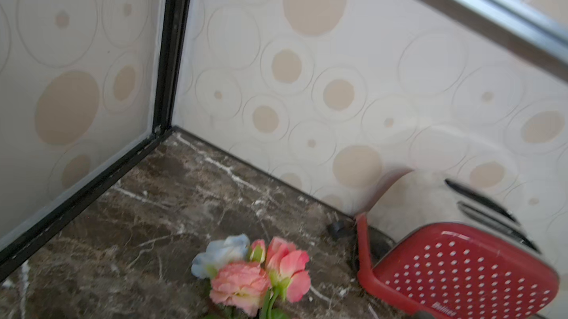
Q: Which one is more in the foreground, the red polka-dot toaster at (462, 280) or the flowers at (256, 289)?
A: the flowers
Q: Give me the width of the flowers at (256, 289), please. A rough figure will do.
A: 63 millimeters
